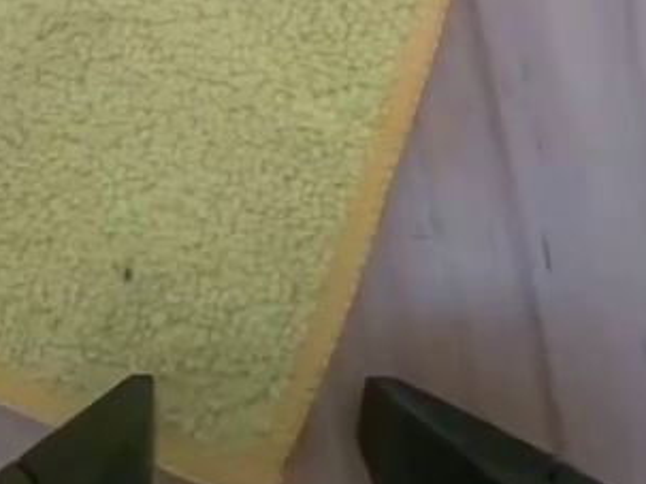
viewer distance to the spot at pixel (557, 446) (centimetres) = 10.5
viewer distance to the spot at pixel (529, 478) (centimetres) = 7.4
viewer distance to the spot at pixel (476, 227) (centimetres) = 10.7
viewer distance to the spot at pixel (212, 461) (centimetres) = 10.1
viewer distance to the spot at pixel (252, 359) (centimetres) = 10.3
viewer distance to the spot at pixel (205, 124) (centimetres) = 10.7
